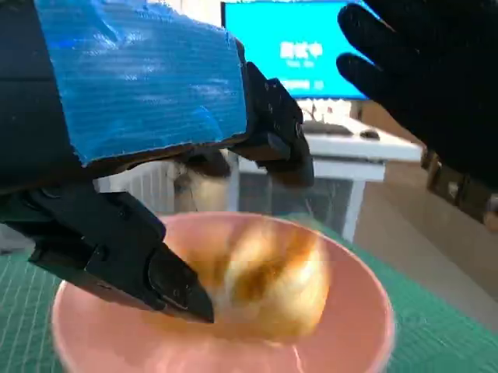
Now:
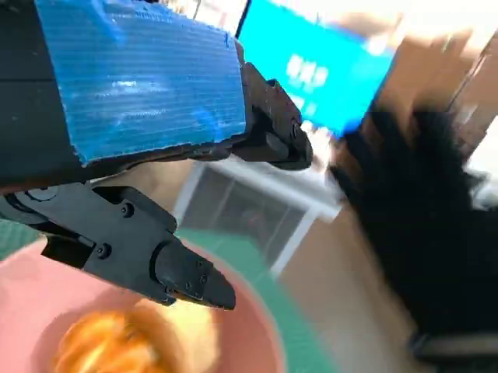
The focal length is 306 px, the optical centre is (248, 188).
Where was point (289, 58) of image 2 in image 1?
[280, 44]
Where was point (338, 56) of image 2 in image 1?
[325, 23]
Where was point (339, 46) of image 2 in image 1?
[323, 13]
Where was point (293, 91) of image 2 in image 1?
[295, 73]
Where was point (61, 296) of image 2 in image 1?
hidden
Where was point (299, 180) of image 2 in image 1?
[333, 153]
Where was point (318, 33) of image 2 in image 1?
[298, 10]
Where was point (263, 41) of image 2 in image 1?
[249, 39]
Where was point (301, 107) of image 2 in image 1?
[308, 85]
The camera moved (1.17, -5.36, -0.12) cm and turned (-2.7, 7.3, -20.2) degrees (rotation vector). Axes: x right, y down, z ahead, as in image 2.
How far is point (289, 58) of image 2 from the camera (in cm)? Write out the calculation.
Same point in image 1: (280, 44)
Lens distortion: small
Corrected for the turn = (280, 44) rotated by (2.7, -7.3, 20.2) degrees = (293, 42)
Parallax in y = 42 − 58 = -16 px
Pixels from centre = 42 − 188 = -146 px
Depth = (focal length × move down − pixels from centre × move ahead) ÷ parallax = (306 × (-5.36) − (-146) × (-0.12)) ÷ (-16) = (-1640.16 − 17.52) ÷ (-16) = -1657.68 ÷ (-16) = 103.6 cm
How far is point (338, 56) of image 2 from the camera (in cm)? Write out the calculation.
Same point in image 1: (325, 23)
Lens distortion: small
Corrected for the turn = (325, 23) rotated by (2.7, -7.3, 20.2) degrees = (340, 40)
Parallax in y = 40 − 56 = -16 px
Pixels from centre = 40 − 188 = -148 px
Depth = (focal length × move down − pixels from centre × move ahead) ÷ parallax = (306 × (-5.36) − (-148) × (-0.12)) ÷ (-16) = (-1640.16 − 17.76) ÷ (-16) = -1657.92 ÷ (-16) = 103.6 cm
